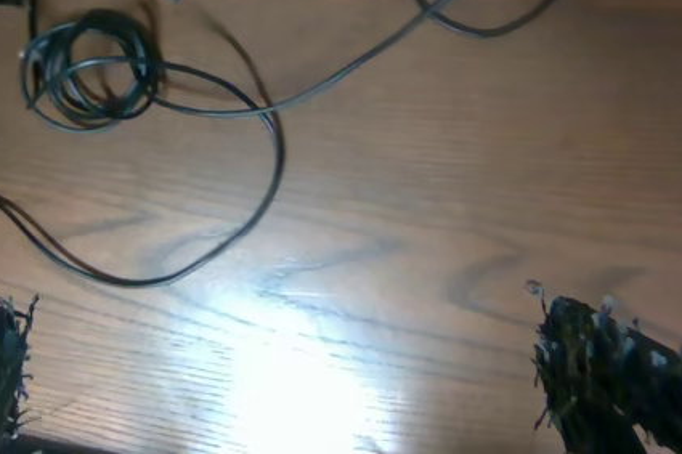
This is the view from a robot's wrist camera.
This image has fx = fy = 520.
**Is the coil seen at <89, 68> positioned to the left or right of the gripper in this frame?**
left

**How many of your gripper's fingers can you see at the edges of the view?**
Two gripper fingers are visible.

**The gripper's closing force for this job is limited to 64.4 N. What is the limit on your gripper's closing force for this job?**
The closing force is limited to 64.4 N.

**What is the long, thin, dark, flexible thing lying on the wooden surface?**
It looks like a dark cable or cord.

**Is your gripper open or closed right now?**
It is open.

